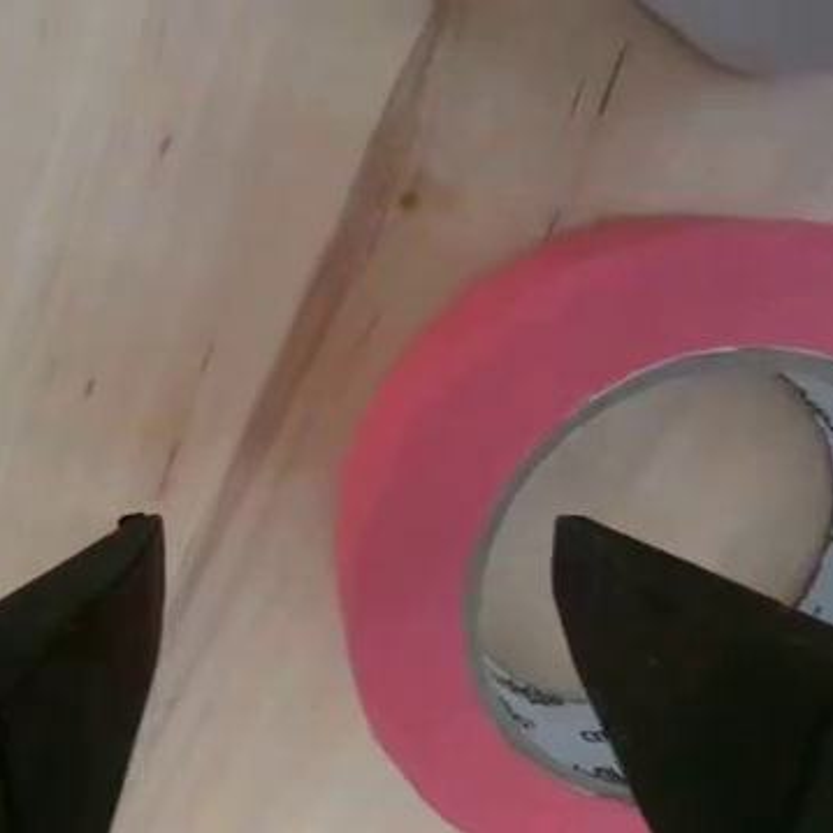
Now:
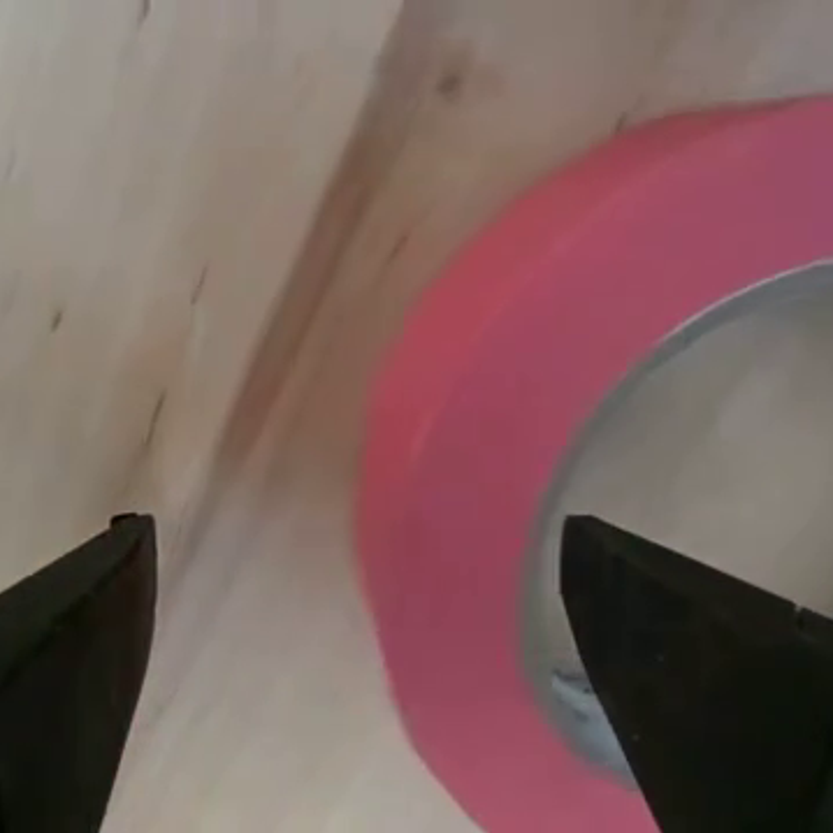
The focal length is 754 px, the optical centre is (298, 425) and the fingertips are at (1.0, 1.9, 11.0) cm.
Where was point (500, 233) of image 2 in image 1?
[450, 319]
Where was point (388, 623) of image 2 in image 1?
[353, 636]
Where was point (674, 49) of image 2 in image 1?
[591, 178]
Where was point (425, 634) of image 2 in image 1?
[383, 646]
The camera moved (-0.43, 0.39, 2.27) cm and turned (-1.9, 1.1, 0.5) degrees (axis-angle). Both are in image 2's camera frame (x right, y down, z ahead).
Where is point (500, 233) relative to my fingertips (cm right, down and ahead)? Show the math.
Match in image 1: (450, 319)
Lens distortion: small
Corrected for the turn = (450, 319) rotated by (1.9, -1.1, -0.5) degrees = (435, 293)
Shift in x = 435 − 500 = -65 px
Pixels from centre = 435 − 298 = 137 px
Depth = (focal length × move right − pixels from centre × move ahead) ÷ shift = (754 × (-0.43) − 137 × 2.27) ÷ (-65) = (-324.22 − 310.99) ÷ (-65) = -635.21 ÷ (-65) = 9.8 cm
Right of the camera = (x − centre x) × depth ÷ focal length = (500 − 298) × 9.8 ÷ 754 = 2.6 cm
Down from the camera = (y − centre y) × depth ÷ focal length = (233 − 425) × 9.8 ÷ 754 = -2.5 cm
From the fingertips = (right, down, depth) − fingertips = (2.6, -2.5, 9.8) − (1.0, 1.9, 11.0) = (1.6, -4.4, -1.2) cm
Between the fingers? no
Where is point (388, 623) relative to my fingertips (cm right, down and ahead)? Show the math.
Match in image 1: (353, 636)
Lens distortion: small
Corrected for the turn = (353, 636) rotated by (1.9, -1.1, -0.5) degrees = (340, 609)
Shift in x = 340 − 388 = -48 px
Pixels from centre = 340 − 298 = 42 px
Depth = (focal length × move right − pixels from centre × move ahead) ÷ shift = (754 × (-0.43) − 42 × 2.27) ÷ (-48) = (-324.22 − 95.34) ÷ (-48) = -419.56 ÷ (-48) = 8.7 cm
Right of the camera = (x − centre x) × depth ÷ focal length = (388 − 298) × 8.7 ÷ 754 = 1.0 cm
Down from the camera = (y − centre y) × depth ÷ focal length = (623 − 425) × 8.7 ÷ 754 = 2.3 cm
From the fingertips = (right, down, depth) − fingertips = (1.0, 2.3, 8.7) − (1.0, 1.9, 11.0) = (0.0, 0.4, -2.3) cm
Between the fingers? yes
